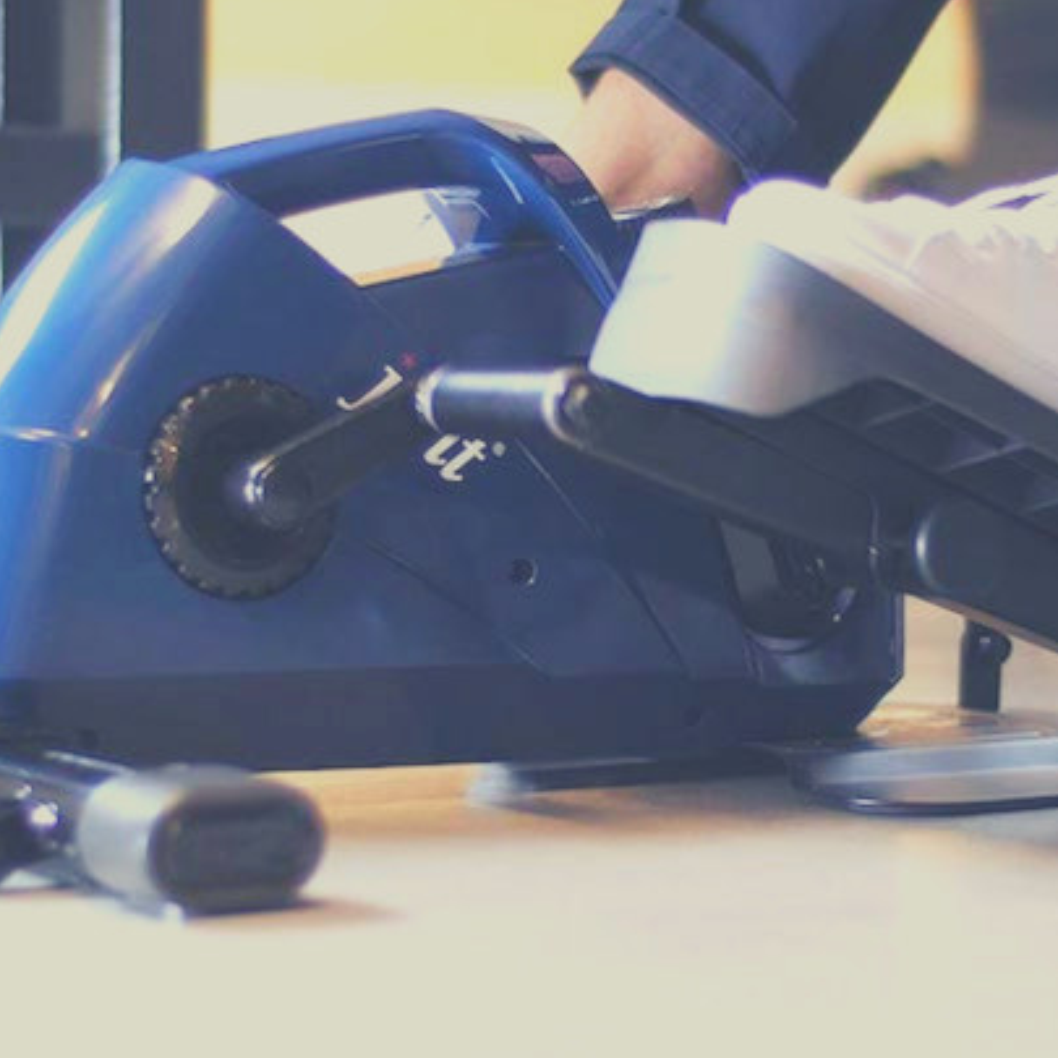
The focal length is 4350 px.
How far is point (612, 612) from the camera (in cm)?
193.6
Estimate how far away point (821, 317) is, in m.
1.714
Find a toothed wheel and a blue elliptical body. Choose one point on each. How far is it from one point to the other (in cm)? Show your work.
Toothed wheel: pixel (215, 489), depth ≈ 182.5 cm
Blue elliptical body: pixel (406, 544), depth ≈ 187.5 cm
Gap across the image ≈ 8.1 cm
Depth gap = 187.5 − 182.5 = 5.0 cm
Total distance = √(gap across the image² + depth gap²) = √(8.1² + 5.0²) = 9.5 cm
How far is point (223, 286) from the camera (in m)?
1.828
